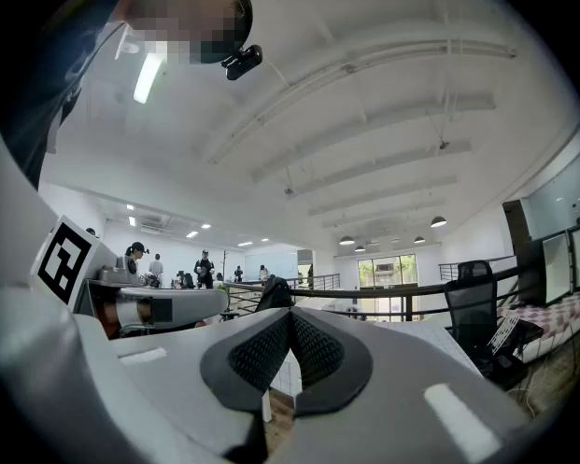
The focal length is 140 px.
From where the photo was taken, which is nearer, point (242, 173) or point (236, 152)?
point (236, 152)

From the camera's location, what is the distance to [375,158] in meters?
2.673

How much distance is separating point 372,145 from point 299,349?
3354 mm

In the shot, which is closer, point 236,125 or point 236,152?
point 236,125

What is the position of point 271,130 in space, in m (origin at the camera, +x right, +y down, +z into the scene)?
(-0.314, -1.712, 2.076)

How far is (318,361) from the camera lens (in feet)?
0.221

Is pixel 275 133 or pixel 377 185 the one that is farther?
pixel 377 185

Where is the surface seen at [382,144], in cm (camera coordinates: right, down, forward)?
(185.5, -178.0, 228.7)

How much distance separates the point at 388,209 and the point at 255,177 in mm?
4353

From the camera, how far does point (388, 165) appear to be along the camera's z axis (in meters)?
2.668

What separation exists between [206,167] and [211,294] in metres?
3.194

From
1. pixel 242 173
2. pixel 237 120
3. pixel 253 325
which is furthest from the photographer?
pixel 242 173

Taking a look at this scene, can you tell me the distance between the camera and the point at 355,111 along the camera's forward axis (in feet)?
5.696

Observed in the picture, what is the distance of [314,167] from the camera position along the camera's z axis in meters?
3.053

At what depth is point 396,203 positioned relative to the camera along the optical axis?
387.7 centimetres

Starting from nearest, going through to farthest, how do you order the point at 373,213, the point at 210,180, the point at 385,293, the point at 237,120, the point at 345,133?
the point at 385,293 → the point at 237,120 → the point at 345,133 → the point at 210,180 → the point at 373,213

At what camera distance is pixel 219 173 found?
2.723m

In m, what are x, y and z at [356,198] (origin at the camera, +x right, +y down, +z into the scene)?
(2.027, -1.037, 4.039)

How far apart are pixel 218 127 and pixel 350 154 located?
8.370 ft

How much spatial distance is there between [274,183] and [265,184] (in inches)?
8.40

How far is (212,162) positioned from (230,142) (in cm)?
66.4

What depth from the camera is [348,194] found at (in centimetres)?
396.5

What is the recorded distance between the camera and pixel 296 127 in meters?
2.064
